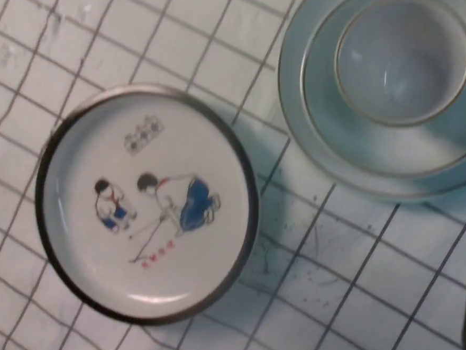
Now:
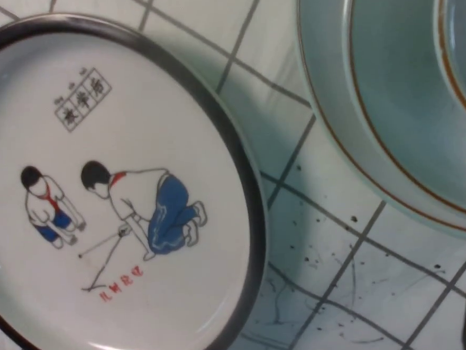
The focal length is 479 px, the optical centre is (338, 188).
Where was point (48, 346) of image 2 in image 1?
[103, 303]
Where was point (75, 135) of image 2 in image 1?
[137, 157]
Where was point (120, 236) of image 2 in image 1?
[160, 221]
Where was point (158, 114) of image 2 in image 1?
[193, 140]
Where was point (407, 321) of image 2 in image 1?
[352, 266]
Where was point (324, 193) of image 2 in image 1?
[295, 184]
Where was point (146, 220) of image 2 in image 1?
[180, 208]
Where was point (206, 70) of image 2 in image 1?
[225, 115]
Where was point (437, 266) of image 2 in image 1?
[369, 226]
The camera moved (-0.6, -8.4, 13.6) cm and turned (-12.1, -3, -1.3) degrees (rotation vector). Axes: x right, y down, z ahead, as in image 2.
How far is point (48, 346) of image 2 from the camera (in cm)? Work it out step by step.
Same point in image 1: (103, 303)
Lens distortion: small
Corrected for the turn = (103, 303) rotated by (12.1, 3, 1.3) degrees = (138, 193)
Disparity in y = 193 - 346 = -153 px
Pixels from centre = 193 - 188 = 5 px
Depth = (focal length * move down - pixels from centre * move ahead) / disparity = (479 * (-8.4) - 5 * 13.6) / (-153) = (-4023.6 - 68) / (-153) = -4091.6 / (-153) = 26.7 cm
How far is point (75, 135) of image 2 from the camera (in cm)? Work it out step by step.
Same point in image 1: (137, 157)
Lens distortion: small
Corrected for the turn = (137, 157) rotated by (12.1, 3, 1.3) degrees = (161, 50)
Disparity in x = 161 - 75 = 86 px
Pixels from centre = 161 - 338 = -177 px
Depth = (focal length * move right - pixels from centre * move ahead) / disparity = (479 * (-0.6) - (-177) * 13.6) / 86 = (-287.4 - (-2407.2)) / 86 = 2119.8 / 86 = 24.6 cm
